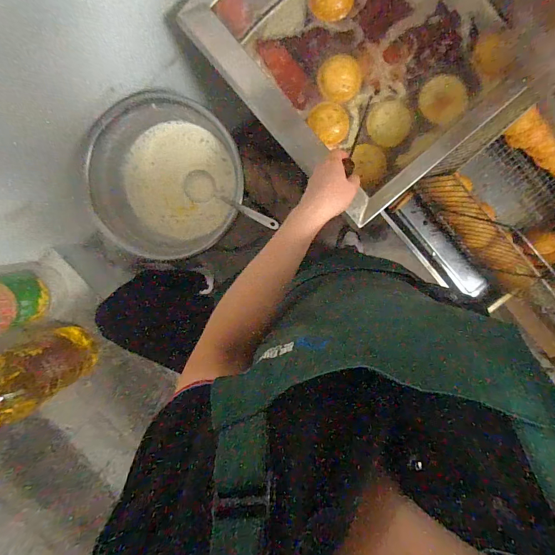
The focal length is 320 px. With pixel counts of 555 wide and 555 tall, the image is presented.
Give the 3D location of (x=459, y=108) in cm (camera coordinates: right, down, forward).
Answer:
(34.3, -31.9, 55.9)

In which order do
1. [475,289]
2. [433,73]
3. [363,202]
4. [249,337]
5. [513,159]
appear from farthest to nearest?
[475,289] → [513,159] → [433,73] → [363,202] → [249,337]

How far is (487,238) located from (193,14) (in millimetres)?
726

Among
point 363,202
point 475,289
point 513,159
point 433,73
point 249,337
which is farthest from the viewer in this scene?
point 475,289

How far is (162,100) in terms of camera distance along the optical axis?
26.06 inches

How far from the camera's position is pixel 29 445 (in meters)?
0.851

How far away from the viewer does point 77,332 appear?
3.242ft

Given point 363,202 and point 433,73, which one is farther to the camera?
point 433,73

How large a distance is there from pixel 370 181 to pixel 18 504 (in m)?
1.098

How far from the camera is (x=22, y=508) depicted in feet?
2.819

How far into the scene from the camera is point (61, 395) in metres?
0.898

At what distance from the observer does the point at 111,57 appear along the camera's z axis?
1.868 feet

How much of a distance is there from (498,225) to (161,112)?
780 millimetres

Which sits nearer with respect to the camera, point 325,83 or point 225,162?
point 325,83

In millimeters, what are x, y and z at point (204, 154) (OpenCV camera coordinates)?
(-153, -267, 685)

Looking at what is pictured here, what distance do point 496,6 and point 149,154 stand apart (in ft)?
2.341

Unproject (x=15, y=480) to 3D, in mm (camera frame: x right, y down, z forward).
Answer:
(-607, 469, 838)

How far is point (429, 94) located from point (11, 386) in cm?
107.8

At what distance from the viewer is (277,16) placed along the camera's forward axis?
559 millimetres

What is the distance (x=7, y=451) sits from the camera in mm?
807

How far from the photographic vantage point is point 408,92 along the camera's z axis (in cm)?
57.0

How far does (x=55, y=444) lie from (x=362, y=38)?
3.894ft
